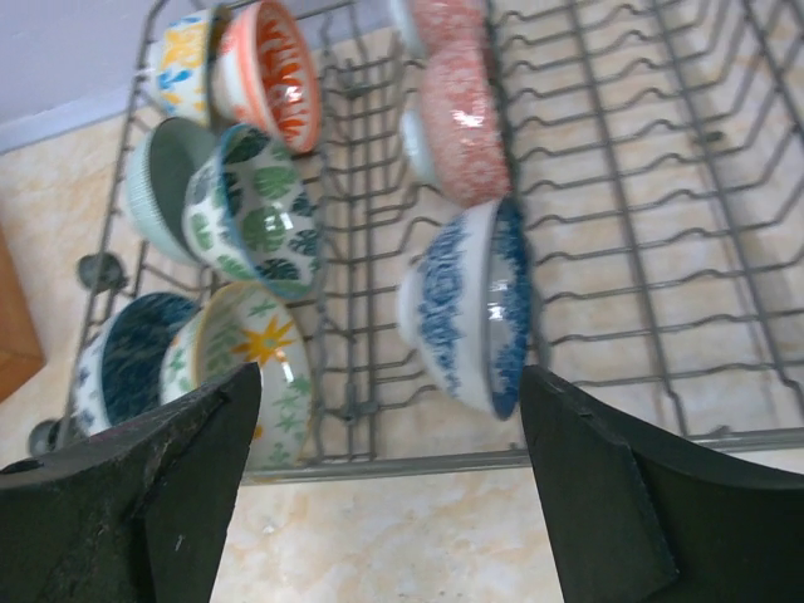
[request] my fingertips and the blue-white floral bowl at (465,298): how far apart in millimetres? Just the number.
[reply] 77
